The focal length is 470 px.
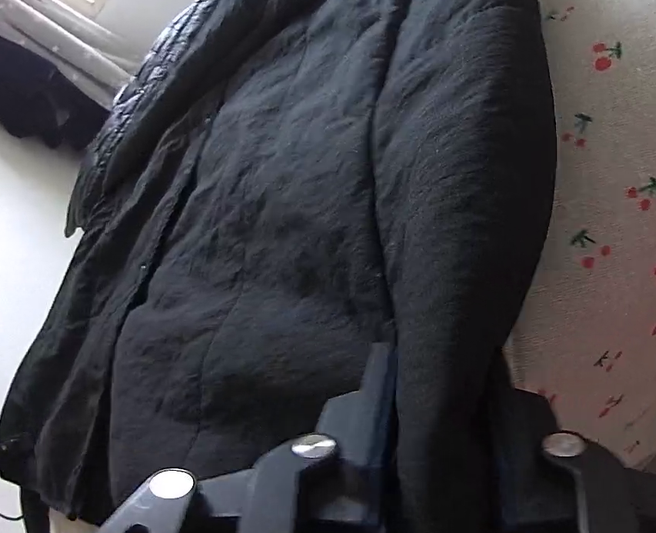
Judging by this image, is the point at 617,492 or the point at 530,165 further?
the point at 530,165

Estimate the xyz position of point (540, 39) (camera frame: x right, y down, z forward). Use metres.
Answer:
(0.068, -0.077, 0.134)

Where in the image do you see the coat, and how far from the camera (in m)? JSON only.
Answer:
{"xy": [316, 186], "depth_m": 0.185}

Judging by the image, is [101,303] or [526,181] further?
[101,303]

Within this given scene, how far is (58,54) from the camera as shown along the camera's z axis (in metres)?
1.886

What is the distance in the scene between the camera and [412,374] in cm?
9.4

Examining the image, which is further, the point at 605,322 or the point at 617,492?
the point at 605,322

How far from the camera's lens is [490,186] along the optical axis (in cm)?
10.5

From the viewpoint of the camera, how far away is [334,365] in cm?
14.6

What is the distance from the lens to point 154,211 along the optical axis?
15.88 inches

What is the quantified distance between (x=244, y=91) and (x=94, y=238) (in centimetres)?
30.5

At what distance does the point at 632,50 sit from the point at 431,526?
0.532 feet

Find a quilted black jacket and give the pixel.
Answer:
[147,86]

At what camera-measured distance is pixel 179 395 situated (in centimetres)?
19.3

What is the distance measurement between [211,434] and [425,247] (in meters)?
0.119

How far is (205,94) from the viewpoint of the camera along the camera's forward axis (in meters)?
0.447

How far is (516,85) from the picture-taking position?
0.388ft

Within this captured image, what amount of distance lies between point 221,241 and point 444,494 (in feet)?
0.664

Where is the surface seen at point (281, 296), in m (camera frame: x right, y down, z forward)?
(-0.018, 0.012, 0.186)
